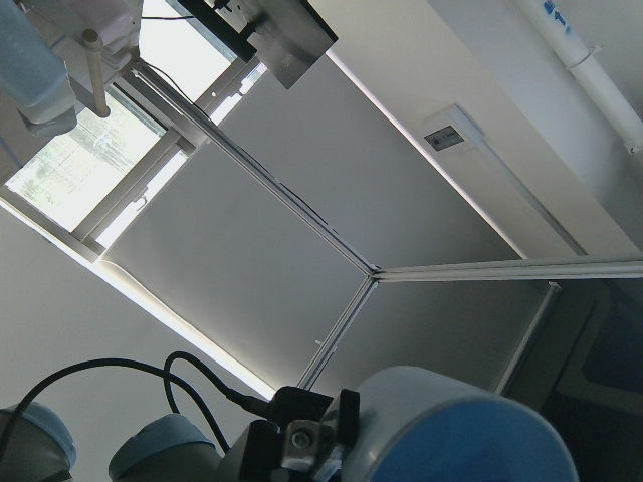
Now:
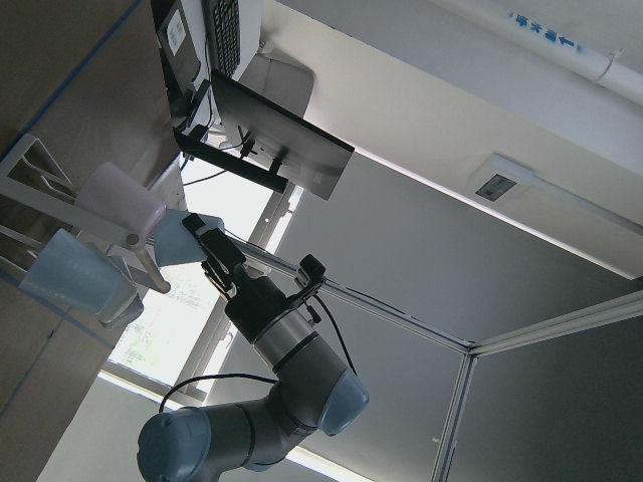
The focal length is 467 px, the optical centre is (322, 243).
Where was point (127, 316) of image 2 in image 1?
[56, 126]
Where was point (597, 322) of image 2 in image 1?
[494, 276]
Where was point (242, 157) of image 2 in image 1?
[215, 8]
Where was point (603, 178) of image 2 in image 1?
[539, 161]
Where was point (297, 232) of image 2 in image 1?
[242, 118]
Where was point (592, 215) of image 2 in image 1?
[516, 192]
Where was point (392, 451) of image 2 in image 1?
[271, 347]
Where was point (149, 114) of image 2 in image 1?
out of view
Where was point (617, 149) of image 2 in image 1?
[561, 139]
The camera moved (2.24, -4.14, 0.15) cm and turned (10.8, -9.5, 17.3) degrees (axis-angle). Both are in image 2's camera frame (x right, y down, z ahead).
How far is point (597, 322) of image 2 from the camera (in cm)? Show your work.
Same point in image 1: (494, 276)
Lens distortion: small
With the camera's turn undone = (494, 276) rotated by (-10.8, 9.5, -17.3) degrees = (609, 300)
Parallax in y = 300 - 322 = -22 px
Pixels from centre = 300 - 243 = 57 px
Depth = (focal length · move down - pixels from centre · move ahead) / parallax = (467 · (-4.14) - 57 · 0.15) / (-22) = (-1933.38 - 8.55) / (-22) = -1941.93 / (-22) = 88.3 cm
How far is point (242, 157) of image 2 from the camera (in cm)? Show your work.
Same point in image 1: (215, 8)
Lens distortion: small
With the camera's turn undone = (215, 8) rotated by (-10.8, 9.5, -17.3) degrees = (252, 141)
Parallax in y = 141 - 157 = -16 px
Pixels from centre = 141 - 243 = -102 px
Depth = (focal length · move down - pixels from centre · move ahead) / parallax = (467 · (-4.14) - (-102) · 0.15) / (-16) = (-1933.38 - (-15.3)) / (-16) = -1918.08 / (-16) = 119.9 cm
